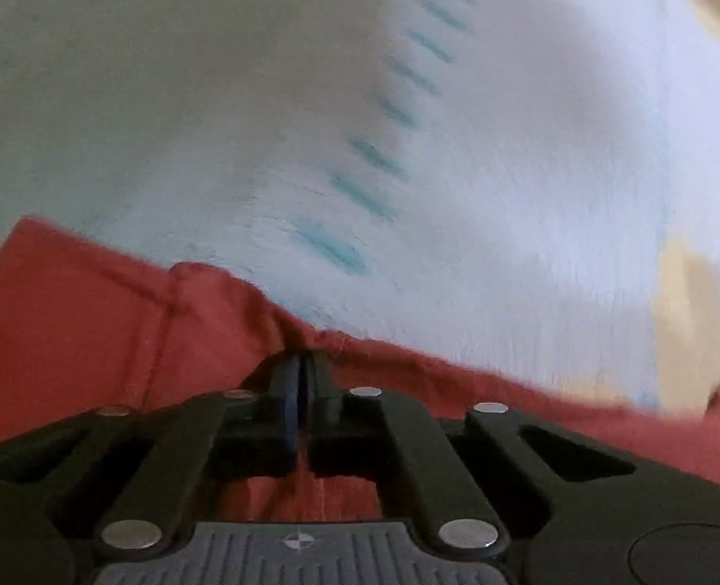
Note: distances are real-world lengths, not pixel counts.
Judging from the image, how far is the spot at pixel (x=369, y=254) from the spot at pixel (x=103, y=11)?
=> 15.3 centimeters
Say the depth of the spot at pixel (x=369, y=254).
=> 21.0 centimeters
is the spot at pixel (x=249, y=236) nearer to camera compared to the spot at pixel (x=250, y=400)
(Y/N)
=> N
